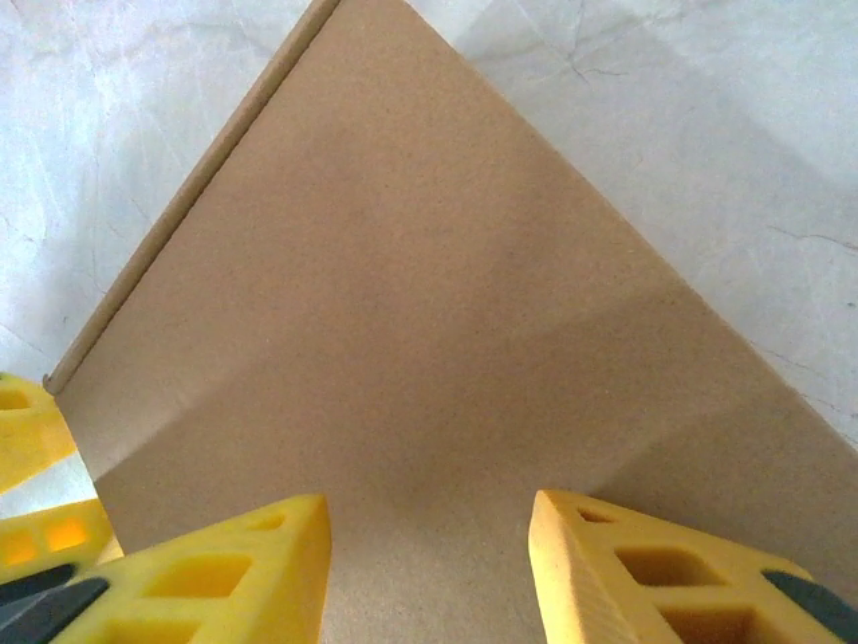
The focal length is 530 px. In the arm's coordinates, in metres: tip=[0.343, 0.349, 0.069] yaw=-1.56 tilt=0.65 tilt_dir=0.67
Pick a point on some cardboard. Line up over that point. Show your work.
Cardboard: at (392, 314)
Where the gripper would land: (449, 509)
Error right in the image ~ -0.013 m
Error up in the image ~ 0.038 m
Image right, in the arm's axes = (cos(yaw), sin(yaw)) = (cos(-1.56), sin(-1.56)) = (0.011, -1.000)
Image up, in the arm's axes = (-sin(yaw), cos(yaw)) = (1.000, 0.011)
Move = error right * image right + error up * image up = -0.013 * (0.011, -1.000) + 0.038 * (1.000, 0.011) = (0.038, 0.013) m
Goal = tip + move = (0.343, 0.349) + (0.038, 0.013) = (0.381, 0.362) m
Length of the move = sqrt(0.038**2 + 0.013**2) = 0.040 m
Lined up to begin with (within 0.02 m)? 0.040 >= 0.02, so no
